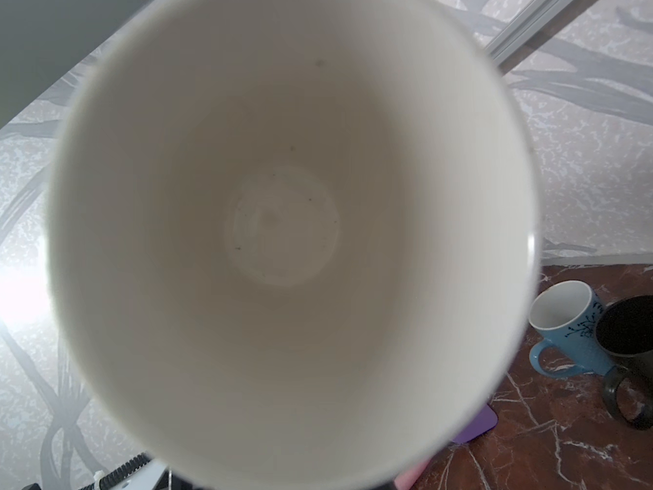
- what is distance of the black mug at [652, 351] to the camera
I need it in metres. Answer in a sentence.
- The z-distance from the camera to the black mug at [652, 351] is 0.321 metres.
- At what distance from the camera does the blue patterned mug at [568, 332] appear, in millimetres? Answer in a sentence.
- In camera coordinates, the blue patterned mug at [568, 332] has a depth of 413 millimetres.
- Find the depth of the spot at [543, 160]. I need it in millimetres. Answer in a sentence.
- The camera is separated from the spot at [543, 160] by 571 millimetres.
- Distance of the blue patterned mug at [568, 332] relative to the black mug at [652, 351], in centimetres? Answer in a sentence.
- The straight-line distance between the black mug at [652, 351] and the blue patterned mug at [568, 332] is 9.4 centimetres.
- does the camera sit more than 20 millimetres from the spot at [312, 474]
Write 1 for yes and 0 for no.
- 1
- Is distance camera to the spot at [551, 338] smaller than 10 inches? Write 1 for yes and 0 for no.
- 0
